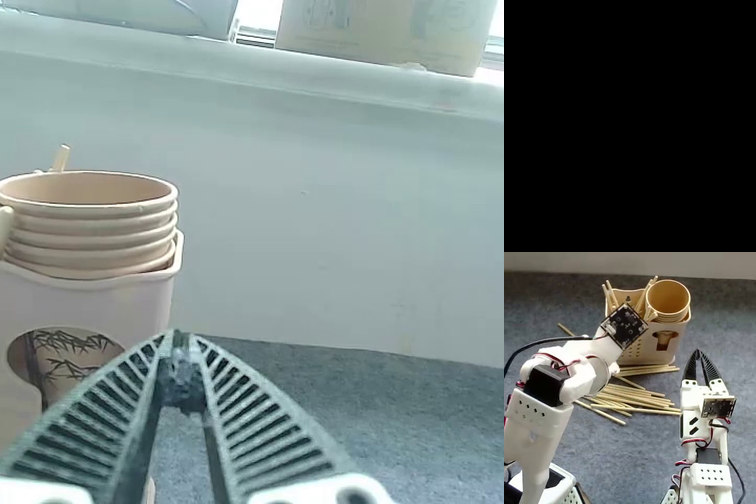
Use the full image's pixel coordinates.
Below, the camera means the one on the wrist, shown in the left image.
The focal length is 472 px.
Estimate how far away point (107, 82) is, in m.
0.418
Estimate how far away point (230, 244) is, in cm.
46.0
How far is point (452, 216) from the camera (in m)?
0.444
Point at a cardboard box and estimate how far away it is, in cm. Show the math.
Position in the image: (379, 26)
Edge pixels: (276, 39), (487, 39)
Apparent size = 487 − 276 = 211 px
True size ≈ 17.8 cm
Distance = focal length × true size / apparent size = 472 × 17.8 / 211 = 39.8 cm
